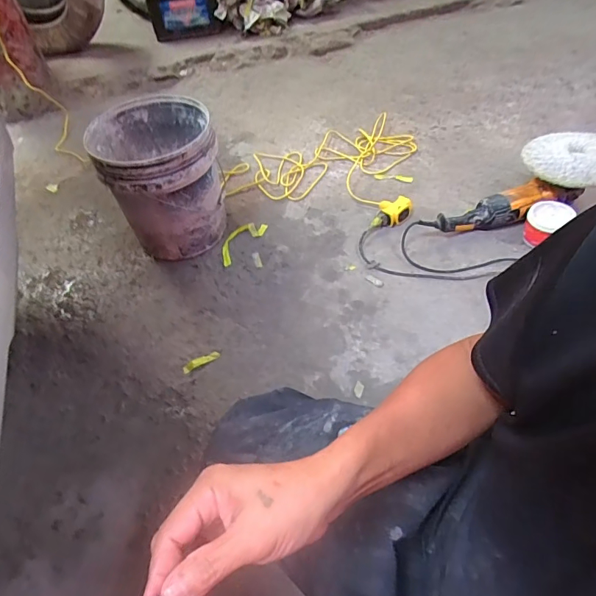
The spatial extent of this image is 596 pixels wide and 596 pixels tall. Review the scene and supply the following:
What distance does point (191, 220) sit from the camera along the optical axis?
1.10m

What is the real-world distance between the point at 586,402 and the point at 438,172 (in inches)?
47.72

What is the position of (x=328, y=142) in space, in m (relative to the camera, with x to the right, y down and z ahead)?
(0.100, -0.510, 1.471)

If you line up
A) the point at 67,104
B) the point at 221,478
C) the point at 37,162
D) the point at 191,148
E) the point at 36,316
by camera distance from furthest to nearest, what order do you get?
1. the point at 67,104
2. the point at 37,162
3. the point at 36,316
4. the point at 191,148
5. the point at 221,478

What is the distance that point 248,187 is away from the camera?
1.35 m

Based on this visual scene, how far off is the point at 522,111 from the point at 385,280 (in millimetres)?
910

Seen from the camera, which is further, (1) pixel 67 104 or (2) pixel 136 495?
(1) pixel 67 104

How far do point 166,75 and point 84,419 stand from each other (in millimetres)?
1408

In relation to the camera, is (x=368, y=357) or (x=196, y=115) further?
(x=196, y=115)

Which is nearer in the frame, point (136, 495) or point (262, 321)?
point (136, 495)

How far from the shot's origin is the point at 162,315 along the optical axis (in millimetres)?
1089

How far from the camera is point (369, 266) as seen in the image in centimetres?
111.4

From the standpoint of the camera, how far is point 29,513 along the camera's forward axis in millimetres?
818

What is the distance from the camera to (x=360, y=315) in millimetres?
1042

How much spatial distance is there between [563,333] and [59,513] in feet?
2.95

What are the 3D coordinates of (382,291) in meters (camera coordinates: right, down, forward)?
(0.203, -0.017, 1.072)

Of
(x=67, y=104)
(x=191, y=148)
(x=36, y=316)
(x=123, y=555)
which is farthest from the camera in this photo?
(x=67, y=104)

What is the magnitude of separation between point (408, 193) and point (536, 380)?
3.591ft

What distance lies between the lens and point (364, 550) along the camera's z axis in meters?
0.44

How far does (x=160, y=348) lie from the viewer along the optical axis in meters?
1.03

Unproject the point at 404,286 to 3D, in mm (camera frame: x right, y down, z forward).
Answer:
(255, -27, 1075)

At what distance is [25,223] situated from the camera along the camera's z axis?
129.4 centimetres

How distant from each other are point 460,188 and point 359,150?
346 mm
